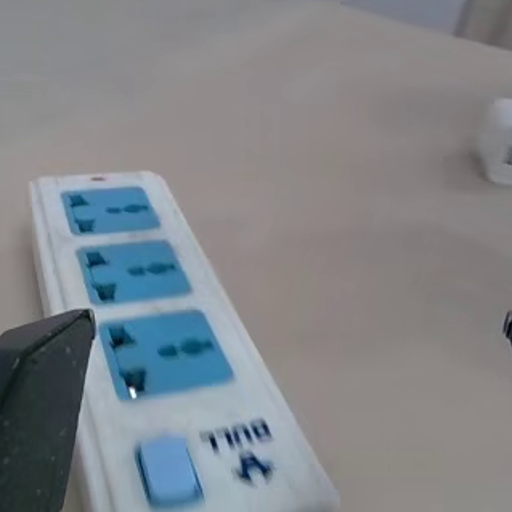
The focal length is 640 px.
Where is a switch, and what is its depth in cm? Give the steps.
Location: (166, 471)
Opposite edges: (157, 439), (179, 508)
Size in pixels = √((179 - 157)² + (508 - 439)²) = 72 px
Actual size ≈ 1.8 cm
Distance = focal length · actual size / size in pixels = 640 · 1.8 / 72 = 16.0 cm
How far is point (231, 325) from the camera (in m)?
0.20
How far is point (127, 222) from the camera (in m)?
0.24
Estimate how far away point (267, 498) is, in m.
0.15
